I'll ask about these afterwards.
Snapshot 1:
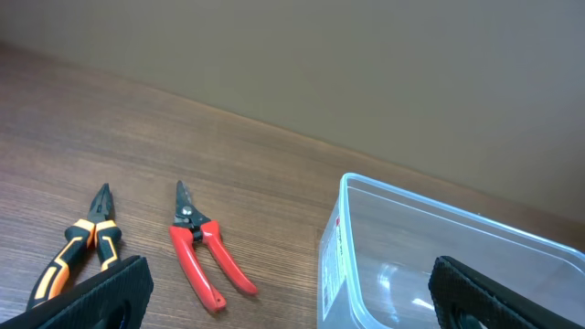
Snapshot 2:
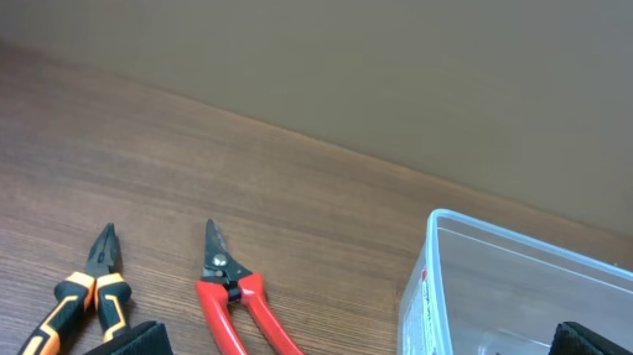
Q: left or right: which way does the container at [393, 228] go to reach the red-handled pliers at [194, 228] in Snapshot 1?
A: Left
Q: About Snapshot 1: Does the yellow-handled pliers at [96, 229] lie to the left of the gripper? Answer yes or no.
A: Yes
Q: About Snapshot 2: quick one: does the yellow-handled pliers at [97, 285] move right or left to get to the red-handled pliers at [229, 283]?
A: Right
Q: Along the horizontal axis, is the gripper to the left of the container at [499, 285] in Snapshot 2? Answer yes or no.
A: Yes
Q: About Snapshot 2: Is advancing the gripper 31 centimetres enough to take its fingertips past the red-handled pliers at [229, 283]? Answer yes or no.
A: Yes
